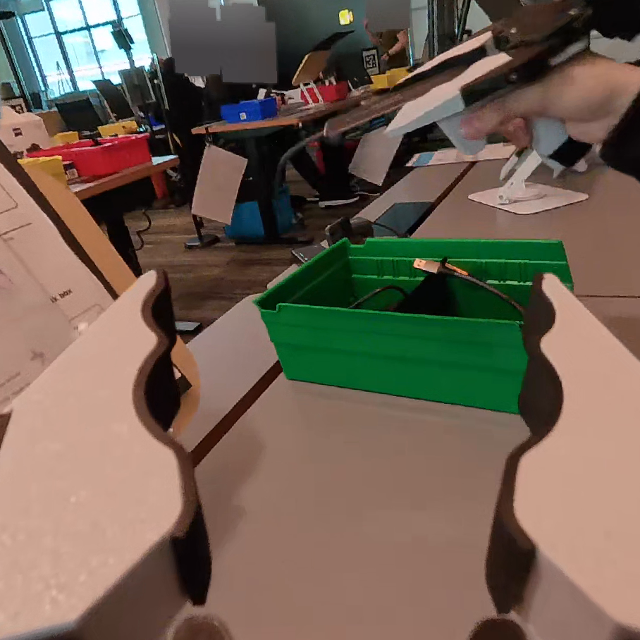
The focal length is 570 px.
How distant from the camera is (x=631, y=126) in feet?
1.264

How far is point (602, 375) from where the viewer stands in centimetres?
9.5

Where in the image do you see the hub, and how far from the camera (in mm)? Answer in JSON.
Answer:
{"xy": [365, 117], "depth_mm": 437}

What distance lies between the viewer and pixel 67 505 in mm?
76

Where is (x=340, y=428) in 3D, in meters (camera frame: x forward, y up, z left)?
(0.549, -0.107, -0.021)

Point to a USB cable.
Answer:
[460,273]

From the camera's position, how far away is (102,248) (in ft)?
1.501

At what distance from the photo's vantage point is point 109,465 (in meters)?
0.081

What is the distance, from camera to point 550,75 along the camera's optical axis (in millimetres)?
394

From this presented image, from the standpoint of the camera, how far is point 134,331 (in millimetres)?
110

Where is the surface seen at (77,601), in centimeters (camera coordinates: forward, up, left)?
(6.4, -3.1, 2.7)

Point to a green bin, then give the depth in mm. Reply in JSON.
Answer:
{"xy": [397, 357], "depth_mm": 552}

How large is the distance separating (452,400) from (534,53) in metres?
0.312

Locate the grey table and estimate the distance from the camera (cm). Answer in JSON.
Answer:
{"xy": [372, 518], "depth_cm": 43.5}

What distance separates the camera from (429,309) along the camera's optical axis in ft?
2.161
